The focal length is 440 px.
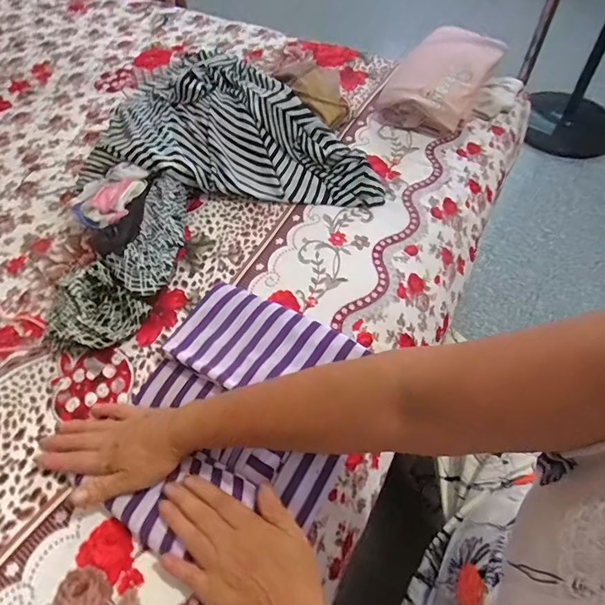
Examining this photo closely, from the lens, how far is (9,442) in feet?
1.46

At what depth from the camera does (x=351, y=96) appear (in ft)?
2.46

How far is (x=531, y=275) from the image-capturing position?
1.12 meters

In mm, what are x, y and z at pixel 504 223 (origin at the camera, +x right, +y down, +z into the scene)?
(561, -220, 1213)

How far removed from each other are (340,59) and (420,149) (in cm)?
28.6

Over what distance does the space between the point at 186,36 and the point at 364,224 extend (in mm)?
650

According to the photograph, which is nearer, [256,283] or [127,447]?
[127,447]

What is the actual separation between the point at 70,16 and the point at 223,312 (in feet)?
3.02

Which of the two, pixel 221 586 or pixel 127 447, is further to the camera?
pixel 127 447

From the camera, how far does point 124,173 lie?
59.8 cm

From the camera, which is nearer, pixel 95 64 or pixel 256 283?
pixel 256 283

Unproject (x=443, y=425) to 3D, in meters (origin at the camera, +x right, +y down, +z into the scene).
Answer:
(0.091, 0.080, 0.283)

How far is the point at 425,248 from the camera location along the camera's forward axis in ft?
1.83

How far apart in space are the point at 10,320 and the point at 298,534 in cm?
42.2

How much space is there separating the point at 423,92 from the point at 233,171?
0.31 metres

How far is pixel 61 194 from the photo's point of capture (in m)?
0.66

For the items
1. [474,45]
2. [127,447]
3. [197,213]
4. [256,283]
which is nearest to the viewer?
[127,447]

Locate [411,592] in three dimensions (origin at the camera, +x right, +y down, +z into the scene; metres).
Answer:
(0.124, 0.328, 0.494)

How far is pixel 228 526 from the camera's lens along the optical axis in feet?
1.21

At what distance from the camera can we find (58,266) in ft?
1.91

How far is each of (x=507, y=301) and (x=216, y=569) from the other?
0.96 metres

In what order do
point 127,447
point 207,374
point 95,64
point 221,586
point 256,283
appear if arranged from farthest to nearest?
point 95,64 → point 256,283 → point 207,374 → point 127,447 → point 221,586

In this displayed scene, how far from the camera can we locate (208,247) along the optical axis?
588mm
